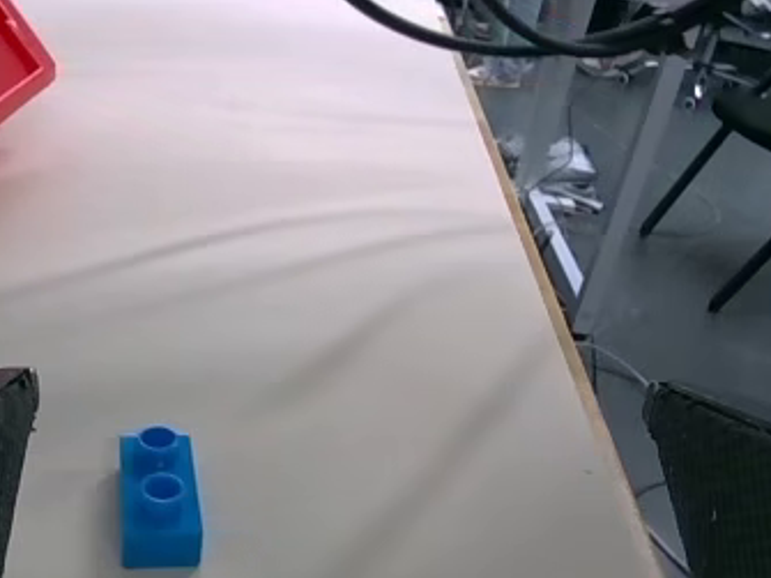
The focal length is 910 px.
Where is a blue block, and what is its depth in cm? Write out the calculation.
Position in the image: (155, 459)
Endpoints: (120, 497), (199, 497)
Size in the image = 199 - 120 = 79 px
Real size: about 1.6 cm
Distance from the camera = focal length * real size / size in the image = 910 * 1.6 / 79 = 18.4 cm
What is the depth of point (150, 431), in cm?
20.2
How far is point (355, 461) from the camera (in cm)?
21.9
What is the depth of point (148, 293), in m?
0.278
